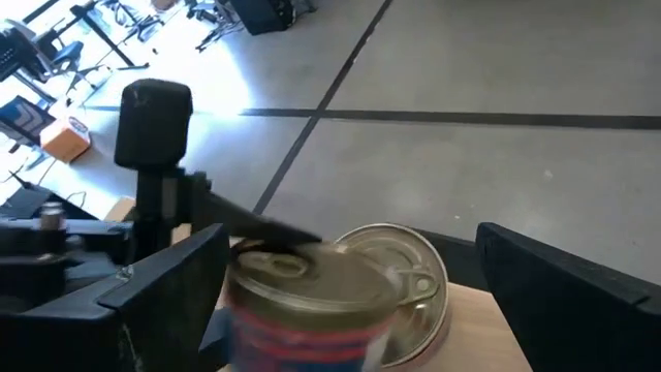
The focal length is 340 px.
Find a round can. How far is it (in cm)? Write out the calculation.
Position in the image: (313, 299)
Edge pixels: (230, 308), (395, 308)
Span in the image = 395 - 230 = 165 px
Actual span ≈ 7.5 cm
Depth = focal length · actual span / span in the image = 340 · 7.5 / 165 = 15.5 cm
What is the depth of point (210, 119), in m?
2.662
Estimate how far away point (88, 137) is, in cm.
326.9
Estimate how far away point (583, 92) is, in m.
1.434
